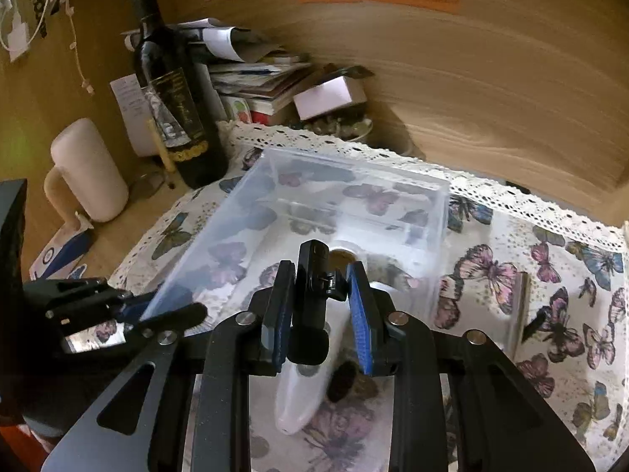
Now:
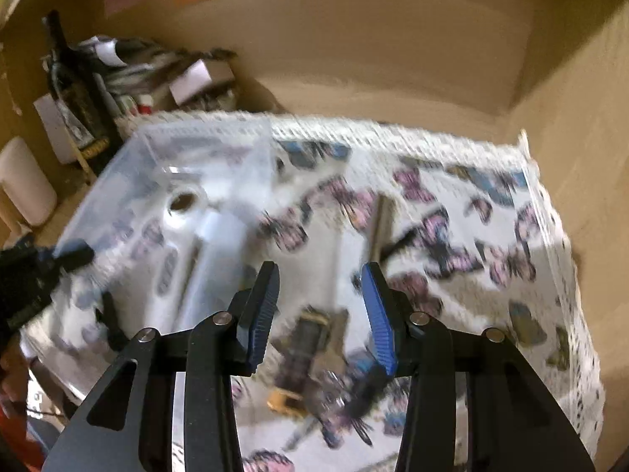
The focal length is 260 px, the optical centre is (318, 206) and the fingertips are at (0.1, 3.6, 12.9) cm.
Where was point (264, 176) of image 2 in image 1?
[429, 239]
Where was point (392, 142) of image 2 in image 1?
[527, 210]
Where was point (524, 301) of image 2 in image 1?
[604, 382]
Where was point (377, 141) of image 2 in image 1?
[514, 206]
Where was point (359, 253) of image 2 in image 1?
[503, 333]
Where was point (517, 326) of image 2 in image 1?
[596, 404]
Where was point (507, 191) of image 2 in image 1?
[607, 274]
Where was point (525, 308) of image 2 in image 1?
[604, 388]
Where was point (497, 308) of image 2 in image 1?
[587, 388]
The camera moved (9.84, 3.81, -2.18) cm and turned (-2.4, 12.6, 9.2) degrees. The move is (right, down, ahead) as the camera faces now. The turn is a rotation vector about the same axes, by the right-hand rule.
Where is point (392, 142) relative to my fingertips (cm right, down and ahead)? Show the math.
Same point in image 1: (527, 210)
Lens distortion: too large to triangulate
Depth by eye ≈ 30.4 cm
Right of the camera ≈ 9.1 cm
Down from the camera ≈ -7.9 cm
Offset = (right, down, depth) - fingertips = (9.1, -7.9, 30.4) - (0.1, 3.6, 12.9) = (9.0, -11.5, 17.5) cm
Between the fingers? no
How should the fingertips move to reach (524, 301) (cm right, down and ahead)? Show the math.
Same point in image 1: (604, 382)
Lens distortion: too large to triangulate
Depth by eye ≈ 16.8 cm
Right of the camera ≈ 18.7 cm
Down from the camera ≈ 8.6 cm
Offset = (right, down, depth) - fingertips = (18.7, 8.6, 16.8) - (0.1, 3.6, 12.9) = (18.6, 5.0, 3.9) cm
Between the fingers? no
